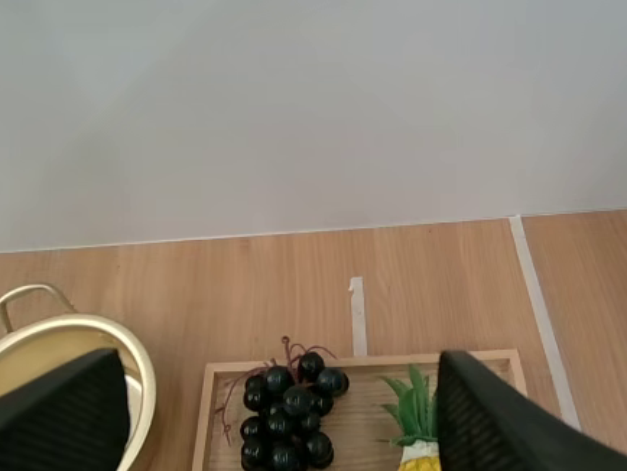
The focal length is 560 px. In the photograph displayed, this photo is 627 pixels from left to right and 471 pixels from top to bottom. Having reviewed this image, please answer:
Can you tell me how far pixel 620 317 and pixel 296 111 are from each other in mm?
335

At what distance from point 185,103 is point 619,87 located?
34.0 cm

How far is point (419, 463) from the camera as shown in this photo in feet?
1.24

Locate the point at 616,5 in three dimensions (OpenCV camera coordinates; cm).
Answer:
(20.7, -15.8, 36.5)

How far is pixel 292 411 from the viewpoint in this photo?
1.336ft

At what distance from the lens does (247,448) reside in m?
0.41

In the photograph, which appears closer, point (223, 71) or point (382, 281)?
point (223, 71)

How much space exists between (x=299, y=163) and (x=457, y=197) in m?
0.16

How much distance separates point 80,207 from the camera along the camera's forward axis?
0.55m

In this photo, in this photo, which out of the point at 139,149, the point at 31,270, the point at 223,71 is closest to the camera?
the point at 223,71

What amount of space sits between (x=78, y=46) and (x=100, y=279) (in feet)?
0.84

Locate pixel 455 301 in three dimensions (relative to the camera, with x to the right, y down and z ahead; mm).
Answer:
(132, 61, 512)

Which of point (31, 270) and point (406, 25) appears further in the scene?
point (31, 270)

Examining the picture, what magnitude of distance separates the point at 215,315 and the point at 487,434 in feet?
1.54

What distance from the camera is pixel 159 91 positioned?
431 mm

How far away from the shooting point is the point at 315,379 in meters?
0.44

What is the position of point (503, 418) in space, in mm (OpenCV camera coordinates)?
(28, 27, 82)

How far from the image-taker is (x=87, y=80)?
1.386 ft

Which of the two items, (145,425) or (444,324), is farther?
(444,324)

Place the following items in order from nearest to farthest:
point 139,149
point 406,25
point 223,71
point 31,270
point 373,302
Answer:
1. point 406,25
2. point 223,71
3. point 139,149
4. point 373,302
5. point 31,270

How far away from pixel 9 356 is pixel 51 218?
15.4 cm

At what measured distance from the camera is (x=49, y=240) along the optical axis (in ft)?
1.95

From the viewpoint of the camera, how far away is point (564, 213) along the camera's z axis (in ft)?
1.82
